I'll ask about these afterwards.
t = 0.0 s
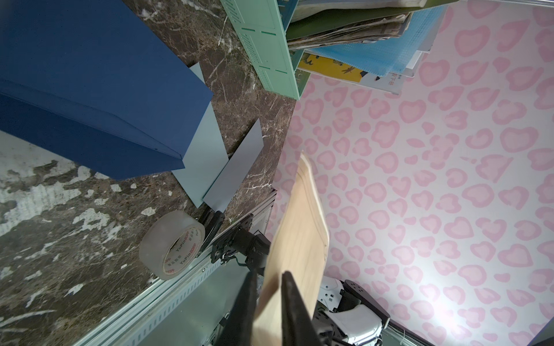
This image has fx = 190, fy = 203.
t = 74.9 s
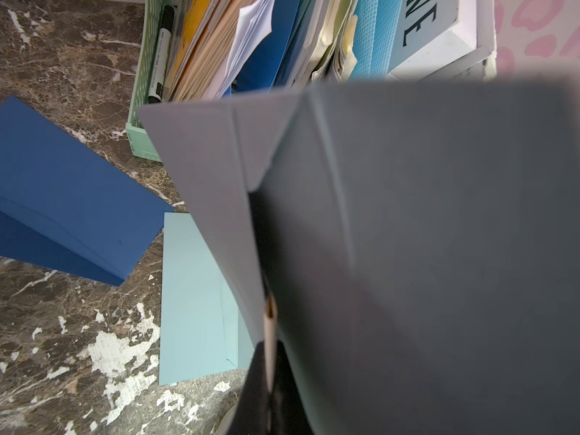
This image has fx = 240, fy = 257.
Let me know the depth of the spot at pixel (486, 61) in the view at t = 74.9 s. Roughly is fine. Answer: About 244 millimetres
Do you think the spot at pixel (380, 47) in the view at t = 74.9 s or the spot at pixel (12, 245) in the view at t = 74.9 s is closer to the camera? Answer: The spot at pixel (380, 47) in the view at t = 74.9 s
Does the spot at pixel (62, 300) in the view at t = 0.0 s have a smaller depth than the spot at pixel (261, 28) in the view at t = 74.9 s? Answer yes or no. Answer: No
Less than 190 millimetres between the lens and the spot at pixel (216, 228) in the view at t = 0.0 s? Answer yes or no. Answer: No
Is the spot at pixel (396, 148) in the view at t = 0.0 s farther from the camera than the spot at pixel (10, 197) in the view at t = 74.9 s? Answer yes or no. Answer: Yes
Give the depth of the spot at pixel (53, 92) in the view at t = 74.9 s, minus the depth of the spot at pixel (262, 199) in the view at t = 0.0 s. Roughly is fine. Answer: -446 millimetres
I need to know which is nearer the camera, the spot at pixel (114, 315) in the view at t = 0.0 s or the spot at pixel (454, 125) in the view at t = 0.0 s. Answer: The spot at pixel (114, 315) in the view at t = 0.0 s
